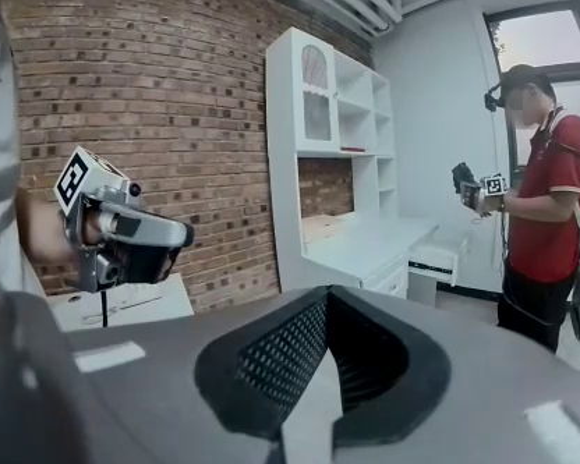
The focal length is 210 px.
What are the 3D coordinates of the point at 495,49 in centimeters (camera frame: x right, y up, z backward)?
(166.8, 145.8, -78.3)

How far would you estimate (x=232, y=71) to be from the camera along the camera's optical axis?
953mm

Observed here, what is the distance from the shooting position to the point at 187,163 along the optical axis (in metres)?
0.961

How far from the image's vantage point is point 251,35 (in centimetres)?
93.7

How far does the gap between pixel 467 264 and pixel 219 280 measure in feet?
6.278

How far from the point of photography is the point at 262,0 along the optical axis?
0.888 meters

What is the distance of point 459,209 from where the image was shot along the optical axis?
1.405m

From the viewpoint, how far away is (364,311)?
3.58 inches

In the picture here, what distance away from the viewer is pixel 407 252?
0.976 meters

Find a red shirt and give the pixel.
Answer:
(540, 247)

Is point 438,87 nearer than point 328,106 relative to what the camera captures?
No

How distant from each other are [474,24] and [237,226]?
2.398m

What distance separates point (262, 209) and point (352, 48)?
1677mm

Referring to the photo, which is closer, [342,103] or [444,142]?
[342,103]

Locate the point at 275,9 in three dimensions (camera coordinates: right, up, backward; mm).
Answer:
(-187, 1471, -951)

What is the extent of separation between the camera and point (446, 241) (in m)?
1.084

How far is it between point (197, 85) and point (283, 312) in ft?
3.895

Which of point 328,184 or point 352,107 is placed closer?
point 352,107
